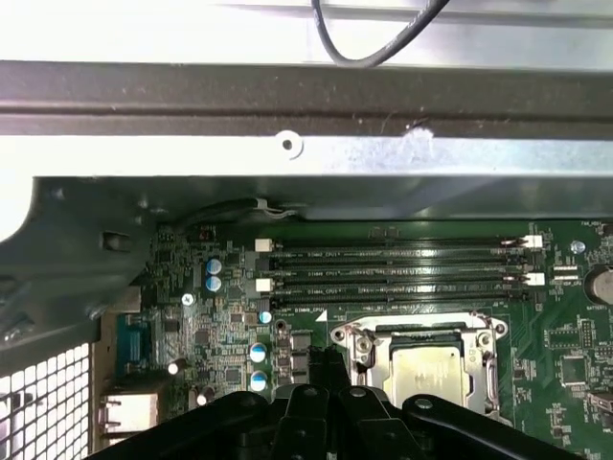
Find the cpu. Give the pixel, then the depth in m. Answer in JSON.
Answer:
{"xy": [431, 368], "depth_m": 0.208}

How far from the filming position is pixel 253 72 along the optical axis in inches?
2.52

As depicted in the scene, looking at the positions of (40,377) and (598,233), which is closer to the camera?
(40,377)

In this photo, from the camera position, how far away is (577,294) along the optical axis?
227mm

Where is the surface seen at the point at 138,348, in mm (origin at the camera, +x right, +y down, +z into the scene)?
(-87, 58, 198)

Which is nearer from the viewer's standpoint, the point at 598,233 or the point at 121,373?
the point at 121,373

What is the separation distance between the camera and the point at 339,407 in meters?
0.111

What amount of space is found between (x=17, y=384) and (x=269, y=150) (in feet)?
0.395

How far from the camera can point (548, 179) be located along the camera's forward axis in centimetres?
7.1

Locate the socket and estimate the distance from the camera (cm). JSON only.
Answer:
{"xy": [493, 375], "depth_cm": 21.2}

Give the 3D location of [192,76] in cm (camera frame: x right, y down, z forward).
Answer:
(-1.9, -2.7, 6.3)

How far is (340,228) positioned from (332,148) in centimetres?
15.3

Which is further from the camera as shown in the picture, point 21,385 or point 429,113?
point 21,385

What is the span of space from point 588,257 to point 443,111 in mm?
224

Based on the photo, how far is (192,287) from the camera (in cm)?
21.0

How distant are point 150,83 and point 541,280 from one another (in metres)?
0.218

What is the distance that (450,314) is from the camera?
0.716ft

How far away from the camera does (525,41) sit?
26.2 centimetres

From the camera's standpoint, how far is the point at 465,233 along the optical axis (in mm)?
223
